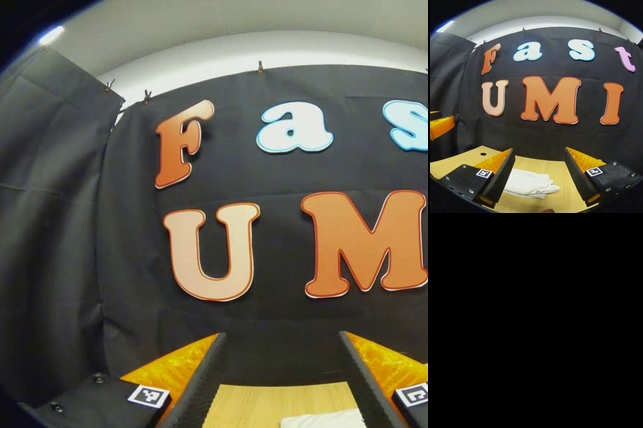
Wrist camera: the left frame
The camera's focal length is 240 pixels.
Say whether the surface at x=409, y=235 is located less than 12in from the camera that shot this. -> no
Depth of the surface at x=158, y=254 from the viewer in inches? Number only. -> 28.0
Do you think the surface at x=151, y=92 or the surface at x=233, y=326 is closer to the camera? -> surface at x=233, y=326
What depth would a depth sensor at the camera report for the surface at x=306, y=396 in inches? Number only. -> 16.9
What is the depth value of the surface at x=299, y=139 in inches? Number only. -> 23.6
